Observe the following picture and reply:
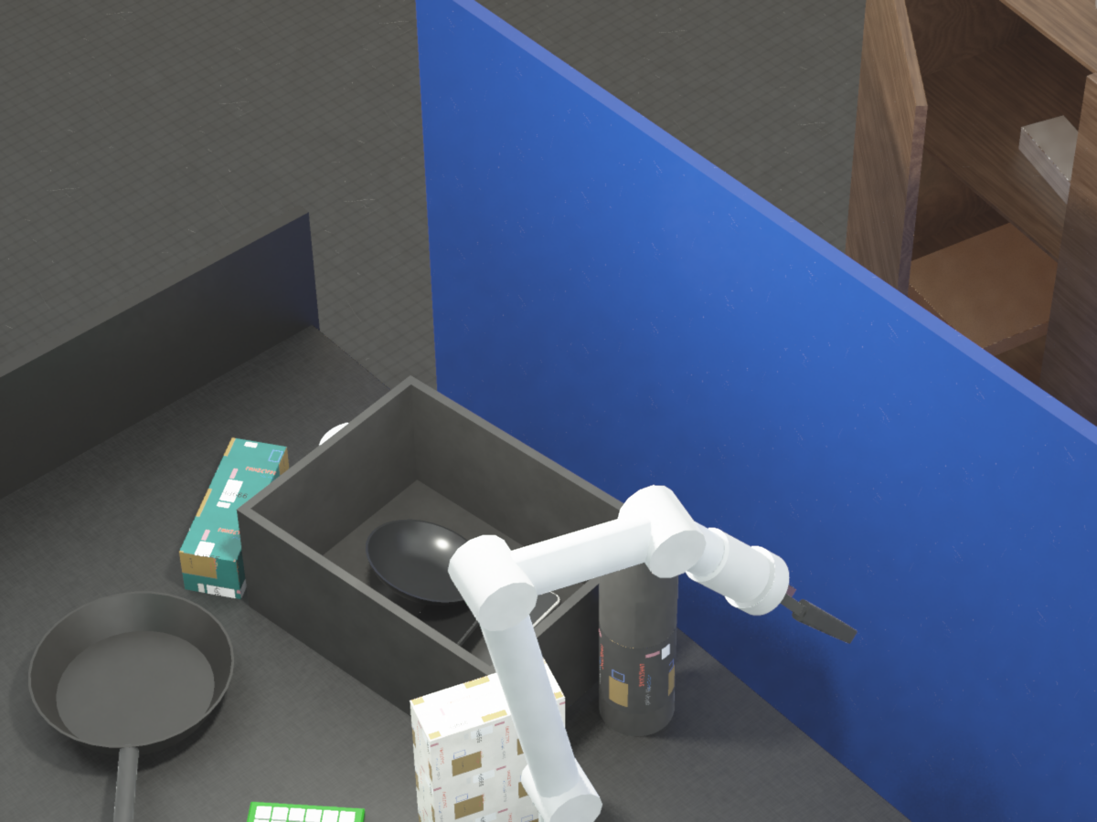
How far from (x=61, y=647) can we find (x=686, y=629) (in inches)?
36.05

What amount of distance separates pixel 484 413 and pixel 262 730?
849mm

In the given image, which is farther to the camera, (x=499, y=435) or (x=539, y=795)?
(x=499, y=435)

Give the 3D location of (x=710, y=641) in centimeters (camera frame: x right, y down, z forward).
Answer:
(22.0, 31.3, 372.8)

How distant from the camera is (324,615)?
3221 millimetres

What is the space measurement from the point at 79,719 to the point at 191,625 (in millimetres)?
177

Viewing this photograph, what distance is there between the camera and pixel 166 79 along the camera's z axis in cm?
536.5

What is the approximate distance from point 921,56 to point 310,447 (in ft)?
3.306

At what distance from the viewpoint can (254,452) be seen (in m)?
3.435

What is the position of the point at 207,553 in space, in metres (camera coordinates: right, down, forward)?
(-0.411, 0.172, 3.311)

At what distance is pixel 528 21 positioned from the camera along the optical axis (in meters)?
5.487

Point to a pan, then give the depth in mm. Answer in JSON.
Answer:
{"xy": [131, 678], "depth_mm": 3256}

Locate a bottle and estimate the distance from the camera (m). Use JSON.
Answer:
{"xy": [637, 649], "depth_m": 3.083}

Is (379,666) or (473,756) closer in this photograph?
(473,756)

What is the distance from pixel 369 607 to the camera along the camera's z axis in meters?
3.134

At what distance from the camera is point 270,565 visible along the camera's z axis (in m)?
3.244

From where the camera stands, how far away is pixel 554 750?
110.07 inches

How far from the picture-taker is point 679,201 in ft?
10.737

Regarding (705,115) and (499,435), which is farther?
(705,115)
